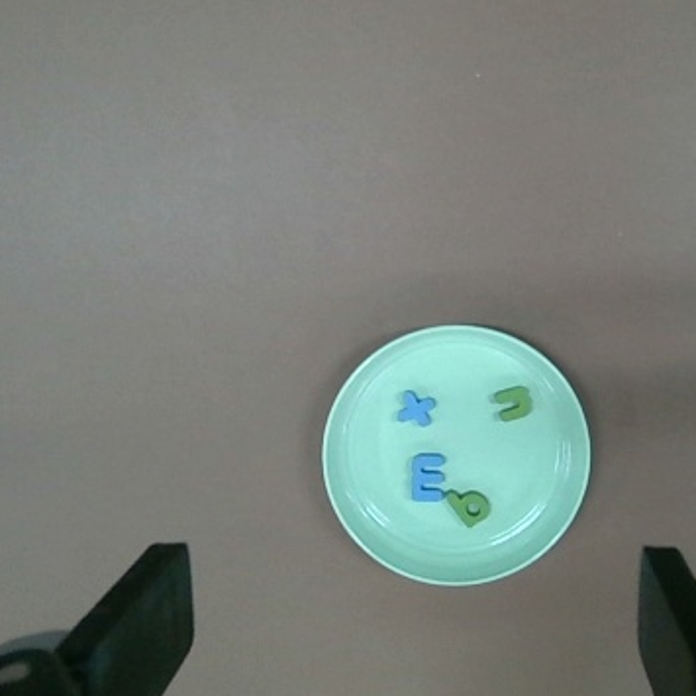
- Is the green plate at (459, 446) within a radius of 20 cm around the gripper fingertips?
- No.
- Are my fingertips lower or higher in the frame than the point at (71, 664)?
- Higher.
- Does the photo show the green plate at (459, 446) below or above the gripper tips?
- Above.
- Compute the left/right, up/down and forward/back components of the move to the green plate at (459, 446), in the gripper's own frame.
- 0.7 cm right; 8.6 cm down; 41.8 cm forward.
